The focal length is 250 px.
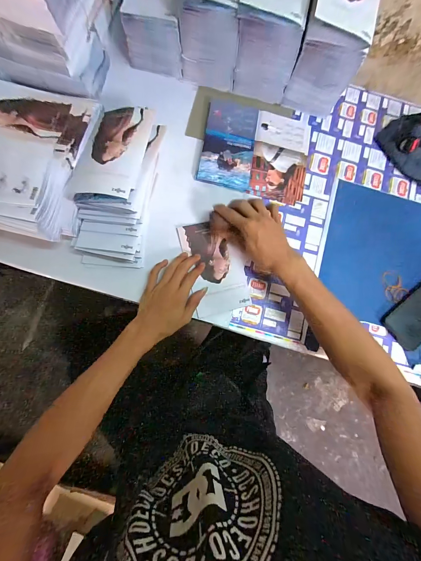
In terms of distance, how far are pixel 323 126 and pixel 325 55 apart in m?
0.13

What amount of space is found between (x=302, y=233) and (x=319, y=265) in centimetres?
7.1

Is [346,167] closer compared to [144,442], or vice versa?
[144,442]

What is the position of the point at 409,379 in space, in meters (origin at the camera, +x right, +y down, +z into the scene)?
(0.369, 0.184, 0.457)

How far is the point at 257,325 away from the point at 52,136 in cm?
45.9

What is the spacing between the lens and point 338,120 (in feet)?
1.75

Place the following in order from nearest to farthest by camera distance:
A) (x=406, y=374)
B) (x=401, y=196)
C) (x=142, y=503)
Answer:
(x=142, y=503), (x=406, y=374), (x=401, y=196)

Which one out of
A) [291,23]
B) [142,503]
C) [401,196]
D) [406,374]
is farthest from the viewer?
[401,196]

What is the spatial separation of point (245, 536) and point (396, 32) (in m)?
0.87

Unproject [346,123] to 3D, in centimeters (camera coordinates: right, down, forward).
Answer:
(29.5, -34.2, 53.3)

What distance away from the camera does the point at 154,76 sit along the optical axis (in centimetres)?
52.2

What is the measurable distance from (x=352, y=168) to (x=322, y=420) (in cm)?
116.9

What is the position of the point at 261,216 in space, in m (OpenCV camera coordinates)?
(0.087, -0.109, 0.418)

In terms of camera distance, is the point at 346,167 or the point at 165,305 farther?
the point at 346,167

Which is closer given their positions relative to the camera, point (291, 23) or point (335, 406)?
point (291, 23)

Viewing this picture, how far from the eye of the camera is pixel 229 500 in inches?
10.44

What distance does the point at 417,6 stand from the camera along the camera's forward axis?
463 millimetres

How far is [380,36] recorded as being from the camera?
1.693 ft

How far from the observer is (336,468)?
1110 millimetres

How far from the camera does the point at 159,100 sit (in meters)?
0.52

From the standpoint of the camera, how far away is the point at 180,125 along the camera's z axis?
0.51 meters

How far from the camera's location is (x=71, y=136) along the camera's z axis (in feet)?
1.28

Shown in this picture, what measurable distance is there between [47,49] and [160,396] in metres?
0.65
